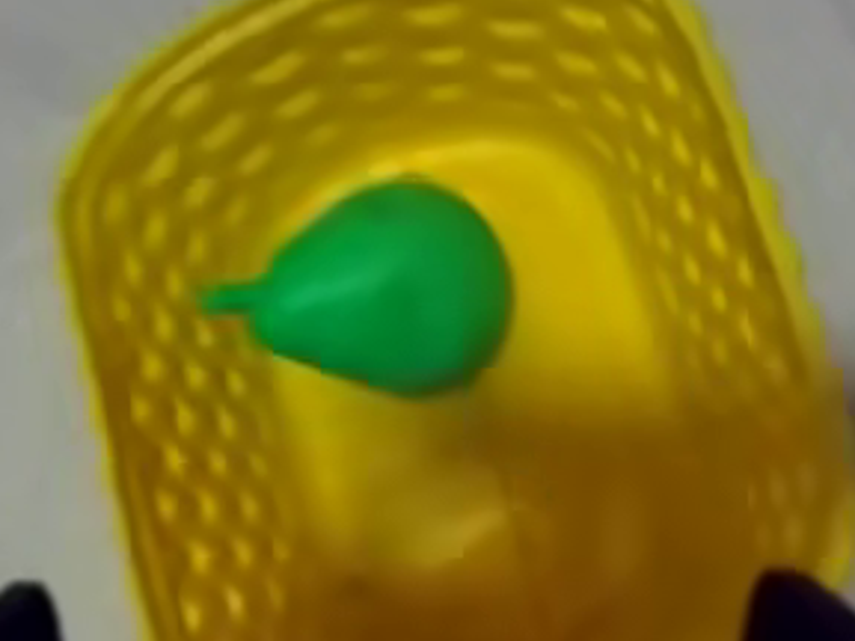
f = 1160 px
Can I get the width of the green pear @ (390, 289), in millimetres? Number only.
75

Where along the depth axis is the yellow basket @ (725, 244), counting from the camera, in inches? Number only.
12.3

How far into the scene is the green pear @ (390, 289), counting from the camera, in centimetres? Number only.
34.4

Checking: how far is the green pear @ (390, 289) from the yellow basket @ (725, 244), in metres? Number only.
0.100

